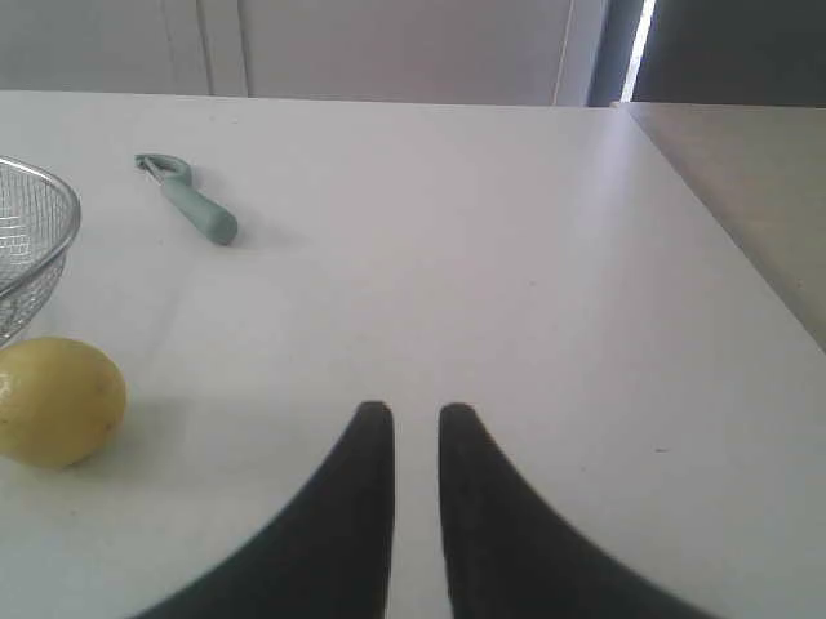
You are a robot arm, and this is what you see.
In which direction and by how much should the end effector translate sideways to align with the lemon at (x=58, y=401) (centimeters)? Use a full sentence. Relative to the jaws, the side-to-side position of the lemon at (x=58, y=401) is 15.3 centimeters left.
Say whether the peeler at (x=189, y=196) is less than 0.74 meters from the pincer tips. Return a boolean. true
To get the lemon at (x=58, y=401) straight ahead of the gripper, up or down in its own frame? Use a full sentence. For pointing at the lemon at (x=58, y=401), the required vertical shift in the end effector's frame is down.
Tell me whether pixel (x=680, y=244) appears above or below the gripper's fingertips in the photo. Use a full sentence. In the photo, pixel (x=680, y=244) is above the gripper's fingertips.
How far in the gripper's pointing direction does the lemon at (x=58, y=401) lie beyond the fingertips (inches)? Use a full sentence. Only counting the approach direction, the lemon at (x=58, y=401) is forward of the fingertip plane by 5.8 inches.
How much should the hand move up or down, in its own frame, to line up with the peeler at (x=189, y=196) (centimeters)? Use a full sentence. The up/down move of the end effector in its own frame that lines it up with the peeler at (x=189, y=196) is 3.4 centimeters down.
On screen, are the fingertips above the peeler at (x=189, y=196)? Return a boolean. False.
